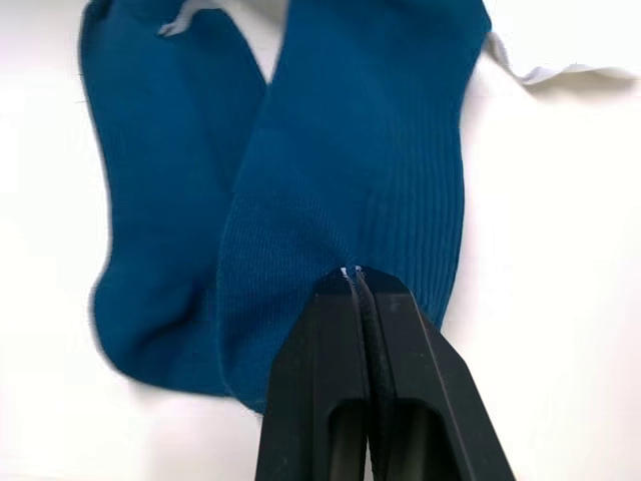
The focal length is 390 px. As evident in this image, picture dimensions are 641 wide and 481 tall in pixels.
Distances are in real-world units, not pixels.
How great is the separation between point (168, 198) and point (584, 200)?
6.83 inches

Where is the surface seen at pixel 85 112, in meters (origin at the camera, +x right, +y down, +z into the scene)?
(-0.101, -0.055, 0.168)

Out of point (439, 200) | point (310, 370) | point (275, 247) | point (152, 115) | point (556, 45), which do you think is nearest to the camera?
point (310, 370)

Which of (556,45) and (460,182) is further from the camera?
(556,45)

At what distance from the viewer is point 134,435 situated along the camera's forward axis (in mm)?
115

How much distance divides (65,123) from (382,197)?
0.14 m

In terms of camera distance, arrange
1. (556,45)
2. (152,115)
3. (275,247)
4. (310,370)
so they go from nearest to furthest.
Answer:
1. (310,370)
2. (275,247)
3. (152,115)
4. (556,45)

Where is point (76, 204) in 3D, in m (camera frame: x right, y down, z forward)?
(-0.092, -0.013, 0.147)

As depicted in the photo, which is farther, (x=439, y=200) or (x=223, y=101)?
(x=223, y=101)

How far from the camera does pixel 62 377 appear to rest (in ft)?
0.39

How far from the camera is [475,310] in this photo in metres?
0.14

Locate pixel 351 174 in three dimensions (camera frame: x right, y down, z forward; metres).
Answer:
(0.011, -0.022, 0.132)

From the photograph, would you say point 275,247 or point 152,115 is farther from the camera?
point 152,115

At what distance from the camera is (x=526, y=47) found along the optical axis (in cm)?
19.8

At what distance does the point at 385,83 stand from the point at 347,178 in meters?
0.06

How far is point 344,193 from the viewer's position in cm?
12.6

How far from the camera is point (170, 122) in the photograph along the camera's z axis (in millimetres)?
163

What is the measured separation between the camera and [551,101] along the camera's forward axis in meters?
0.20

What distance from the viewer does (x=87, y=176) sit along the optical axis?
6.04 inches

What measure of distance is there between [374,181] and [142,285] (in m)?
0.08

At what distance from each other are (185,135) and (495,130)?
139mm

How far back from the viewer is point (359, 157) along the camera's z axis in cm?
13.6

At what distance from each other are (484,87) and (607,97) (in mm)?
68
